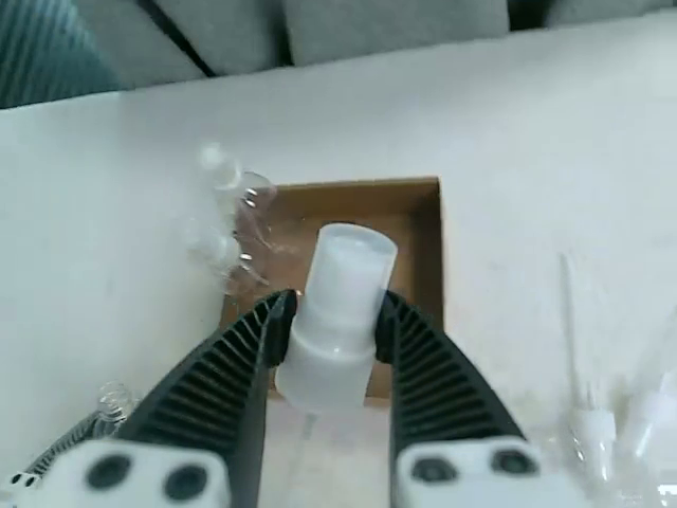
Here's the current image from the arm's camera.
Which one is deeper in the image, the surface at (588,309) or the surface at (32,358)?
surface at (32,358)
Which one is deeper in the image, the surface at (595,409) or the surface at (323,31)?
surface at (323,31)
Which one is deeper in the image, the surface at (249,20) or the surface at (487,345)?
surface at (249,20)
